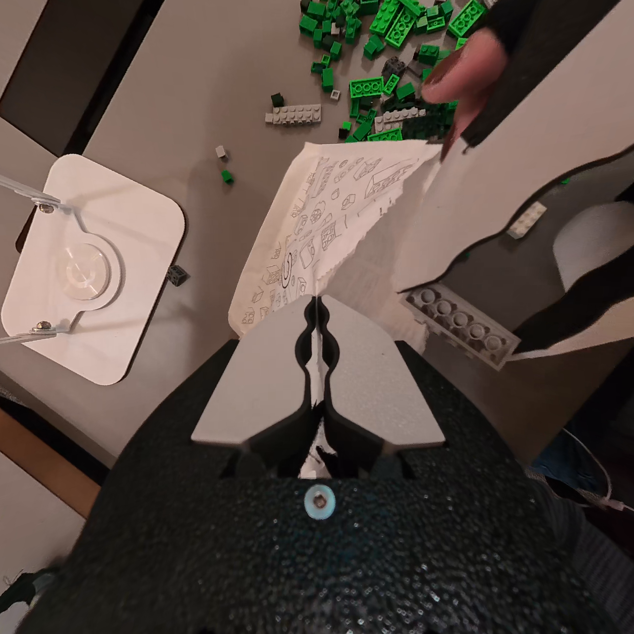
**Question:** how far away is the torn paper bag located at (329, 220) from the camera in this shot
**Answer:** Approximately 159 millimetres

**Question:** Report the depth value at the spot at (37, 622).
**Answer:** Approximately 40 millimetres

**Question:** Tell me the depth offset from the spot at (616, 480) to the spot at (106, 390).
**Answer:** Approximately 95 millimetres

